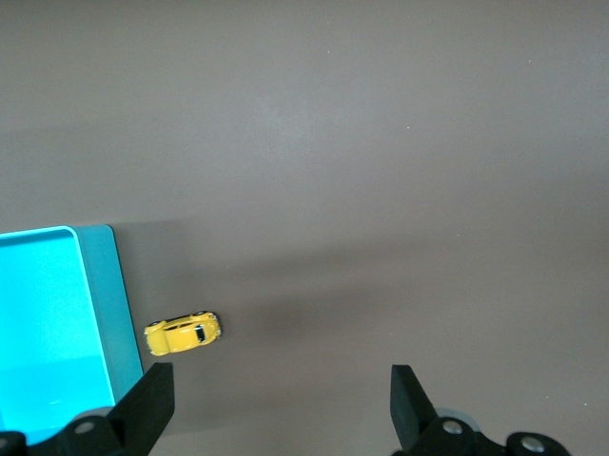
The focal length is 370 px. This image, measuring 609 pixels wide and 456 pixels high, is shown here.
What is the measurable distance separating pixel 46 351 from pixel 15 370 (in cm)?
5.5

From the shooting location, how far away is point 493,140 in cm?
52.4

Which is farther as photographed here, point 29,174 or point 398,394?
point 29,174

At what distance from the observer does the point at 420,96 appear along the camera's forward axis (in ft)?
1.682

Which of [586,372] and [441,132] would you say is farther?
[586,372]

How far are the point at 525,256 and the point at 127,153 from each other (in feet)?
1.967

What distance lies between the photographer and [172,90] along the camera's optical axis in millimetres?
503

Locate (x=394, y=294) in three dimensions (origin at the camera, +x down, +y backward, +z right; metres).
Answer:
(0.095, -0.554, 0.131)

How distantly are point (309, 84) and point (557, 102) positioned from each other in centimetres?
35.2

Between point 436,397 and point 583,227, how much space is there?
34.3 centimetres

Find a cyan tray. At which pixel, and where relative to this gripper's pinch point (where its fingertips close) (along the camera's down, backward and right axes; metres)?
[105, 294], offset (0.020, -0.313, -0.253)

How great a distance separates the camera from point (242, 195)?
526 millimetres

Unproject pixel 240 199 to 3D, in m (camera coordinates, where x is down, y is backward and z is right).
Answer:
(-0.047, -0.527, -0.096)

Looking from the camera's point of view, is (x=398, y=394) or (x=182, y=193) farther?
(x=182, y=193)

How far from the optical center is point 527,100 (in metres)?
0.517

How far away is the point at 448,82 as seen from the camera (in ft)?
1.676

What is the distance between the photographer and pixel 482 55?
0.507m

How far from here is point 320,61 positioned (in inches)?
19.78

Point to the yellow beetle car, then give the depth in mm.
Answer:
(184, 332), 520 mm
